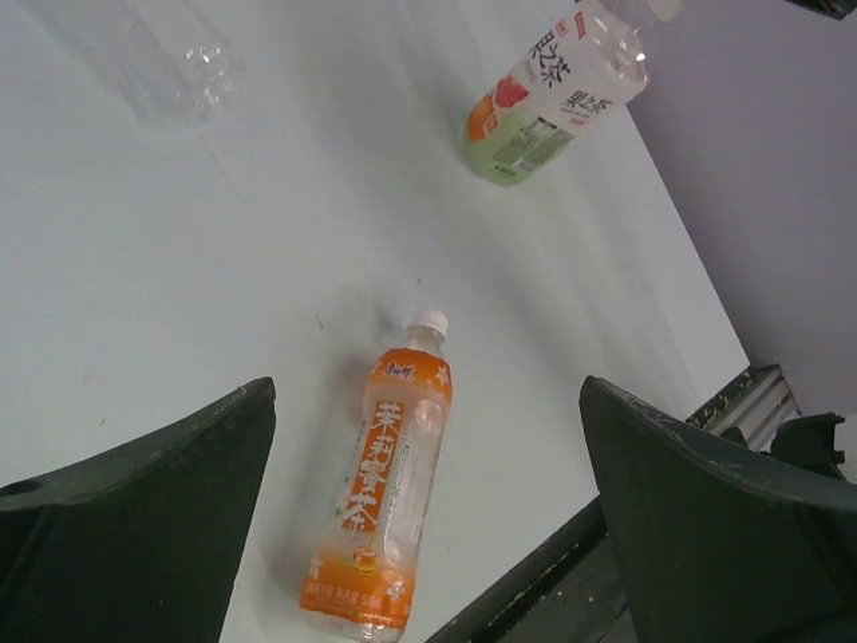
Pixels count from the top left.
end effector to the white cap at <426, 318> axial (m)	0.175
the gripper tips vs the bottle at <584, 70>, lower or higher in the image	lower
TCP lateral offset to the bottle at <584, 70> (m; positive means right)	+0.129
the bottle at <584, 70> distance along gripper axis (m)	0.357
